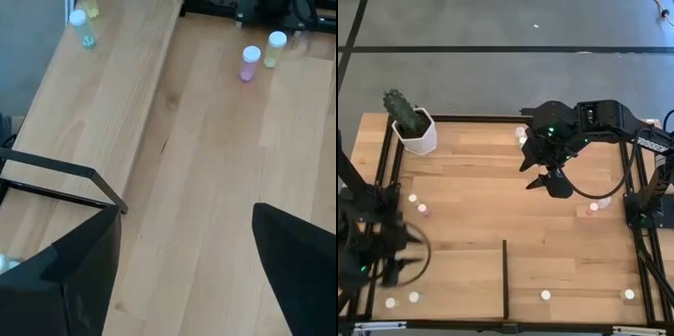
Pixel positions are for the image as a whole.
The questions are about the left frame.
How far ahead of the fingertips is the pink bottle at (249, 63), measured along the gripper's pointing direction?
~41.1 cm.

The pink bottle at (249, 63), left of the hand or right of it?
Right.

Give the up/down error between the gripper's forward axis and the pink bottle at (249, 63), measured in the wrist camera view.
3.9 cm up.

